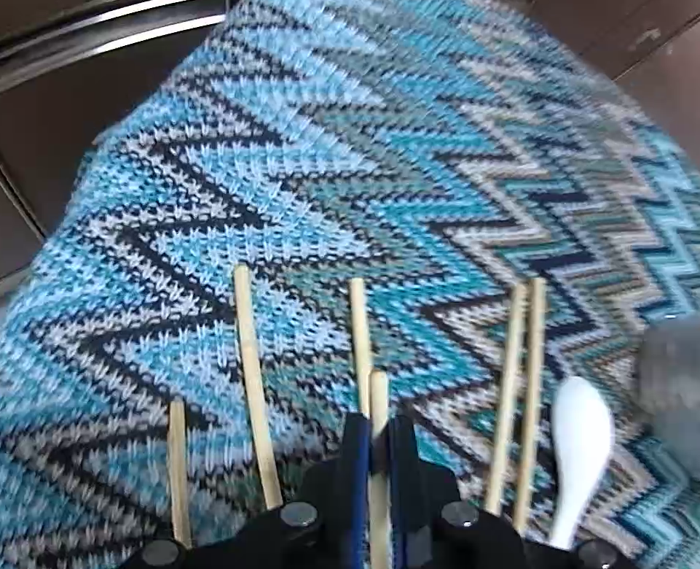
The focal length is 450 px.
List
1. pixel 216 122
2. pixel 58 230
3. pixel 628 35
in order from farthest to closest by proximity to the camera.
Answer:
pixel 628 35, pixel 216 122, pixel 58 230

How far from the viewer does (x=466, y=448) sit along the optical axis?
174mm

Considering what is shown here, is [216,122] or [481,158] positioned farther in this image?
[481,158]

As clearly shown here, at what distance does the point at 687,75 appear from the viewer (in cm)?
70.7

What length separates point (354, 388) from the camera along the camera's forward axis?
166 mm

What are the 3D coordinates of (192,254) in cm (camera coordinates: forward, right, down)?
(15.8, -5.8, -1.2)

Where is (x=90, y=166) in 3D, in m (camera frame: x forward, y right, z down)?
(0.166, -0.112, -0.052)

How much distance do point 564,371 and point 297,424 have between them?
0.135 m

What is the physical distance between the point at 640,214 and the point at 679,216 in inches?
2.57

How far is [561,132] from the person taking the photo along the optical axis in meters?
0.251

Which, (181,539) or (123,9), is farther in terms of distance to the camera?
(123,9)

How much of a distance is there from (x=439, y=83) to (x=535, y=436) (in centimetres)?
18.9

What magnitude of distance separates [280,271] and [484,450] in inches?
4.47

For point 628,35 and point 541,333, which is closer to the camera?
point 541,333

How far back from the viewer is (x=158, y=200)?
0.520ft

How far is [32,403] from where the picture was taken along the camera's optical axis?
4.86 inches

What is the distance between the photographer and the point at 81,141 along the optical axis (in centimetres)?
31.9

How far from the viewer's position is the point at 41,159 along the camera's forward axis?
0.306 metres

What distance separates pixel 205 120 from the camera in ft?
0.569

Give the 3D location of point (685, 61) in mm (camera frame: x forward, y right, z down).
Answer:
(698, 733, -517)

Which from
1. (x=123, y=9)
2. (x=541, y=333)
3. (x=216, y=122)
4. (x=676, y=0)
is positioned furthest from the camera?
(x=676, y=0)

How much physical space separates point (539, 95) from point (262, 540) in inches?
11.21

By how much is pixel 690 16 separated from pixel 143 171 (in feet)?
3.410
